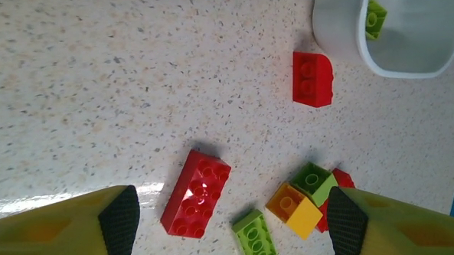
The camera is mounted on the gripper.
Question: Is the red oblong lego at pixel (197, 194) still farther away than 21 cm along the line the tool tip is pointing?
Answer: Nope

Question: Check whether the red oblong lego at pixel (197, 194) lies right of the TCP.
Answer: Nope

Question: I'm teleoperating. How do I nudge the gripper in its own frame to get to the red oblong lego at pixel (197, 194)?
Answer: Left 2.8 cm, down 10.2 cm, forward 10.2 cm

